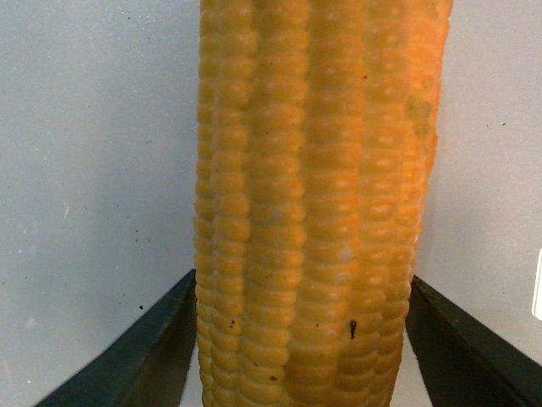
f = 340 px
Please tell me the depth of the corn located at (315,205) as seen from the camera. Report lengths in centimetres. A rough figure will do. 6 cm
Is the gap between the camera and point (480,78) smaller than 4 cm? no
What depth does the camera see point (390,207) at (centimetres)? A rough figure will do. 6 cm
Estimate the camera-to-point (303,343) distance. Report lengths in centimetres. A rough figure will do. 6 cm
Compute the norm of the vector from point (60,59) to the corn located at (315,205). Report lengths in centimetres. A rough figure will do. 10 cm
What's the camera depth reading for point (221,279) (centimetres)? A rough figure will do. 6 cm
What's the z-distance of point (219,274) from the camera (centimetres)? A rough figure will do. 6 cm
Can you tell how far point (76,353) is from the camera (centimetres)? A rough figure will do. 11 cm
